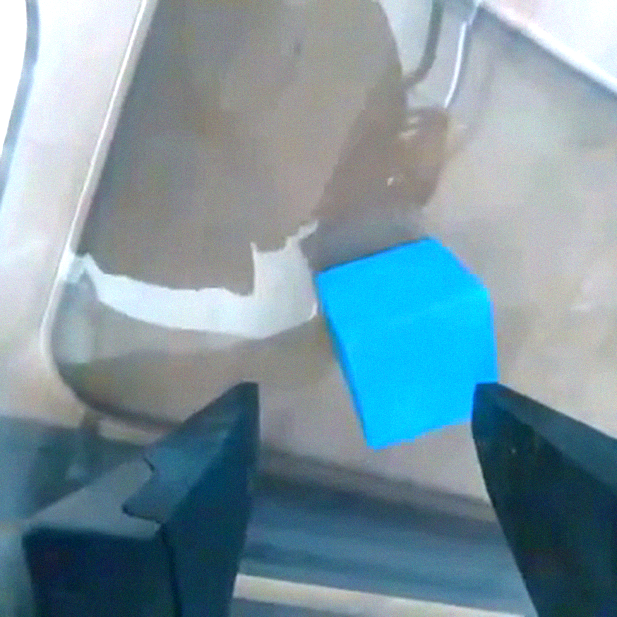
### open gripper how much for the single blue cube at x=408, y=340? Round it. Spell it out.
Three centimetres

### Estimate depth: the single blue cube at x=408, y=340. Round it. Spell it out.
Eleven centimetres

